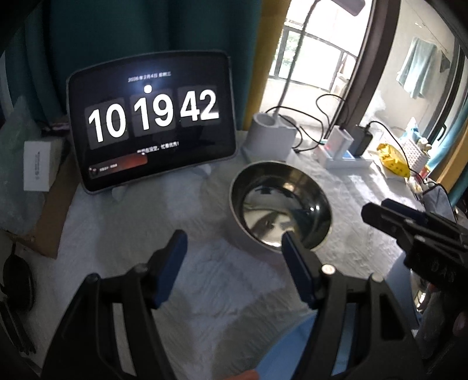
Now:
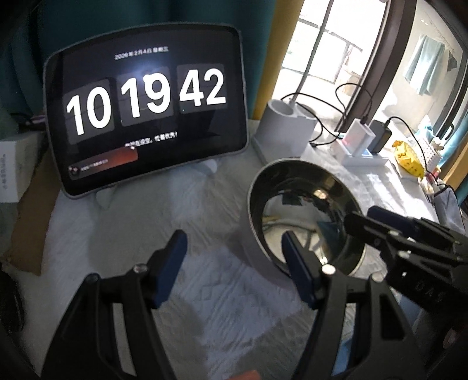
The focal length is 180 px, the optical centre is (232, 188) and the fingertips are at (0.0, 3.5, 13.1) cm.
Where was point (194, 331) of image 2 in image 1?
[189, 299]
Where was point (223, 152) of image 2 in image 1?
[216, 158]
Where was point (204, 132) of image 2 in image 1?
[200, 142]
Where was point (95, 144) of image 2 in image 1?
[112, 150]
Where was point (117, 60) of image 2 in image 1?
[130, 83]
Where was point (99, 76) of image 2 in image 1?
[116, 95]
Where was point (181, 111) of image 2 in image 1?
[182, 125]
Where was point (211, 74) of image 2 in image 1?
[205, 94]
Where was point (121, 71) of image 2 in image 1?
[134, 91]
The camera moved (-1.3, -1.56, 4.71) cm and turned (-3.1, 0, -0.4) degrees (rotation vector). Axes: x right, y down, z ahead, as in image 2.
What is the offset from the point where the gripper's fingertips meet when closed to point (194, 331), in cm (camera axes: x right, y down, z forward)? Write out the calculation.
Same point in image 1: (189, 299)
Lens distortion: too large to triangulate
Depth by eye ≈ 11.6 cm
Right of the camera ≈ -3.2 cm
Down from the camera ≈ 12.3 cm
Offset = (right, down, depth) - fingertips = (-3.2, 12.3, 11.6) - (0.0, 3.5, 13.1) = (-3.2, 8.8, -1.5) cm
Between the fingers? no
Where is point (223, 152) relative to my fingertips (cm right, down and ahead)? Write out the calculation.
Same point in image 1: (216, 158)
Lens distortion: small
With the camera's turn undone = (216, 158) rotated by (3.1, 0, 0.4) degrees = (216, 148)
Shift in x = 216 - 223 = -7 px, too small to triangulate
Depth by eye ≈ 22.7 cm
Right of the camera = (x - centre x) × depth / focal length = (223 - 232) × 22.7 / 180 = -1.1 cm
Down from the camera = (y - centre y) × depth / focal length = (152 - 188) × 22.7 / 180 = -4.5 cm
Offset = (right, down, depth) - fingertips = (-1.1, -4.5, 22.7) - (0.0, 3.5, 13.1) = (-1.1, -8.0, 9.6) cm
Between the fingers? no
